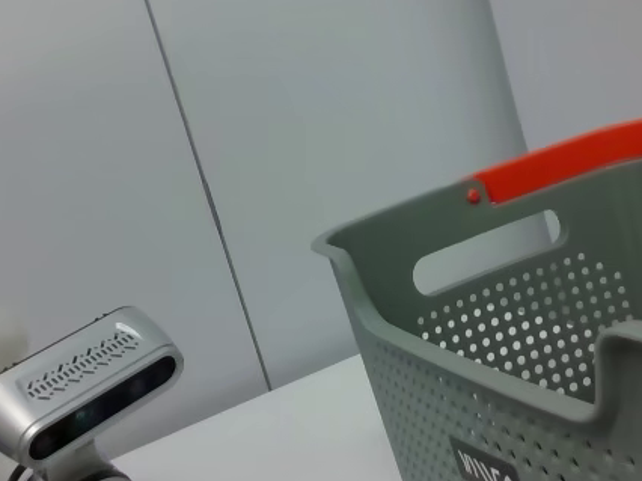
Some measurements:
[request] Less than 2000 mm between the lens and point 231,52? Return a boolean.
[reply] true
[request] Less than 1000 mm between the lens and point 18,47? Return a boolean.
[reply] true
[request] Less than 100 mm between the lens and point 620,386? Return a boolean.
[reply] false
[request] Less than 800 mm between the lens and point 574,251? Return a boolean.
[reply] true
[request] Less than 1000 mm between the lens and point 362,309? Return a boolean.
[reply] true
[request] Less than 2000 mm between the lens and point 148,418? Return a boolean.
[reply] true
